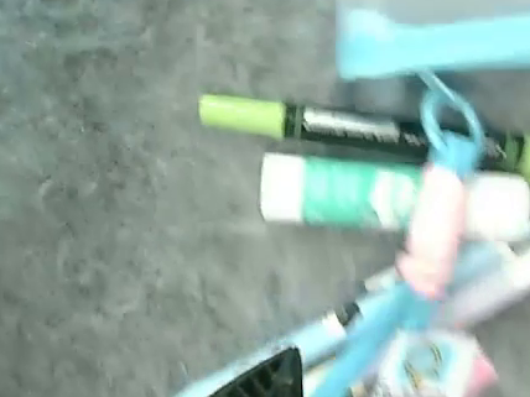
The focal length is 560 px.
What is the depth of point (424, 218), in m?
0.170
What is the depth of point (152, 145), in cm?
18.4
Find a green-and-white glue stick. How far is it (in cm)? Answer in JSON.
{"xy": [306, 191], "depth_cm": 17.6}
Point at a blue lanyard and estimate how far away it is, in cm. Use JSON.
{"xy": [405, 311], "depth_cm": 18.1}
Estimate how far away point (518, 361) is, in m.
0.209
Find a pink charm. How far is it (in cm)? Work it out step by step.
Location: (436, 228)
Endpoints: (417, 290), (453, 173)
Span in the image = √((453 − 417)² + (290 − 173)²) = 122 px
True span ≈ 3.7 cm
Depth = focal length × true span / span in the image = 560 × 3.7 / 122 = 17.0 cm
